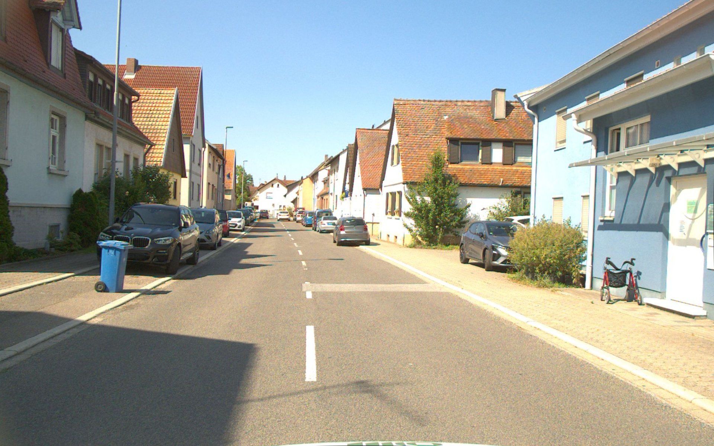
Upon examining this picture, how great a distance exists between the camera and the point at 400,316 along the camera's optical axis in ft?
31.7

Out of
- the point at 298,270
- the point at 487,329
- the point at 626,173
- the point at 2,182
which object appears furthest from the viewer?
the point at 298,270

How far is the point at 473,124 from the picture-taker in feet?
106

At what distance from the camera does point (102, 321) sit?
879cm

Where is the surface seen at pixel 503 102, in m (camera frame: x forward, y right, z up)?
(32.60, 7.64, 6.08)

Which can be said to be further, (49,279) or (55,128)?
(55,128)

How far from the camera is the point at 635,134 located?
1234 cm

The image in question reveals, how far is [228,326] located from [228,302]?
2531mm

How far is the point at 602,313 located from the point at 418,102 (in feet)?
82.8

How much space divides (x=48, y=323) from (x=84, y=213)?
12.5 meters

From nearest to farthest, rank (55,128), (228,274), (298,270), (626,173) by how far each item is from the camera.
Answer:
(626,173) → (228,274) → (298,270) → (55,128)

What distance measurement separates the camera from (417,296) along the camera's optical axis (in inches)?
474

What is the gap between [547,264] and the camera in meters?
14.5

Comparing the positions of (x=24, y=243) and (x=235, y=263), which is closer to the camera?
(x=24, y=243)

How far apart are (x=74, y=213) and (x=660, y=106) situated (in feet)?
57.1

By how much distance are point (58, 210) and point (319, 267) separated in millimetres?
8383

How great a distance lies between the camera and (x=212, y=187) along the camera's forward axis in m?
61.4

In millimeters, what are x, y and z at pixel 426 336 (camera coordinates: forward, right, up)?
(7963, 845, -1482)

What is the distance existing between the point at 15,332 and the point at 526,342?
6.54 m

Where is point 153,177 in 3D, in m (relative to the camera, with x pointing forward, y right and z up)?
(27.37, -9.56, 1.81)

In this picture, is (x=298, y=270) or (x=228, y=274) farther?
(x=298, y=270)

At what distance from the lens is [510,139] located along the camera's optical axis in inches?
1214

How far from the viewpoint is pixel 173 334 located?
7903mm
